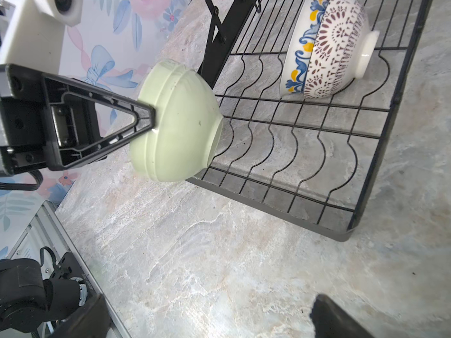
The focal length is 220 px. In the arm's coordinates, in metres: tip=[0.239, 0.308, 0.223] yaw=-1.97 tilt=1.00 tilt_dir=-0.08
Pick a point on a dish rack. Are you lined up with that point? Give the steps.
Dish rack: pixel (300, 153)
Spot straight below the gripper: (288, 302)
Offset right in the image ≈ 0.043 m
Offset up in the image ≈ 0.181 m
Image right, in the arm's axes = (cos(yaw), sin(yaw)) = (cos(-1.97), sin(-1.97)) = (-0.389, -0.921)
Image up, in the arm's axes = (-sin(yaw), cos(yaw)) = (0.921, -0.389)
Move = offset right · image right + offset up · image up = 0.043 · (-0.389, -0.921) + 0.181 · (0.921, -0.389) = (0.150, -0.110) m
Target = tip + move = (0.239, 0.308) + (0.150, -0.110) = (0.389, 0.198) m
Length of the move = √(0.150² + (-0.110)²) = 0.186 m
Lined up (within 0.02 m)? 0.186 ≥ 0.02, so no
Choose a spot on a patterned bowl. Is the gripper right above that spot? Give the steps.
Patterned bowl: pixel (345, 43)
Spot straight below the gripper: (288, 302)
Offset right in the image ≈ 0.113 m
Offset up in the image ≈ 0.250 m
Image right, in the arm's axes = (cos(yaw), sin(yaw)) = (cos(-1.97), sin(-1.97)) = (-0.389, -0.921)
Image up, in the arm's axes = (-sin(yaw), cos(yaw)) = (0.921, -0.389)
Move = offset right · image right + offset up · image up = 0.113 · (-0.389, -0.921) + 0.250 · (0.921, -0.389) = (0.186, -0.201) m
Target = tip + move = (0.239, 0.308) + (0.186, -0.201) = (0.425, 0.107) m
Length of the move = √(0.186² + (-0.201)²) = 0.274 m
Lined up (within 0.02 m)? 0.274 ≥ 0.02, so no
